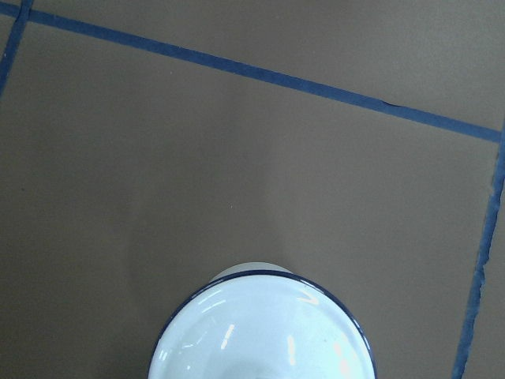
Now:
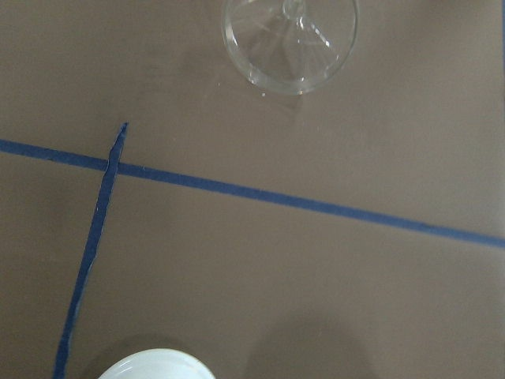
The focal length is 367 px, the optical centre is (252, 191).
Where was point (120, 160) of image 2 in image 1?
[32, 7]
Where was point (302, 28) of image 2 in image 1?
out of view
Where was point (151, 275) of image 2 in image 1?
[50, 127]
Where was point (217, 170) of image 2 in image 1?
[133, 23]
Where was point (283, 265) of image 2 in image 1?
[194, 132]
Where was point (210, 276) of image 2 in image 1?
[111, 135]
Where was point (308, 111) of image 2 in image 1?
out of view
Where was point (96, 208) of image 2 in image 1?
[4, 55]
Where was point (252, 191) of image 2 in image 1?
[169, 48]
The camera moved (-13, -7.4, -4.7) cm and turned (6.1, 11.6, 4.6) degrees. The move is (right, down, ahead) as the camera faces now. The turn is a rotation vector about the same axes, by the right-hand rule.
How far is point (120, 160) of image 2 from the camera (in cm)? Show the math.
In image 1: (32, 7)
Lens distortion: small
Without the rotation = (32, 7) rotated by (-6.1, -11.6, -4.6) degrees = (-85, 51)
Disparity in x = -85 − 120 = -205 px
Pixels from centre = -85 − 252 = -337 px
Depth = (focal length × move right − pixels from centre × move ahead) ÷ disparity = (367 × (-13) − (-337) × (-4.7)) ÷ (-205) = (-4771 − 1583.9) ÷ (-205) = -6354.9 ÷ (-205) = 31.0 cm
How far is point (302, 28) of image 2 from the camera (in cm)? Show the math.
In image 1: out of view, so can't triangulate
Depth ≈ 36.9 cm
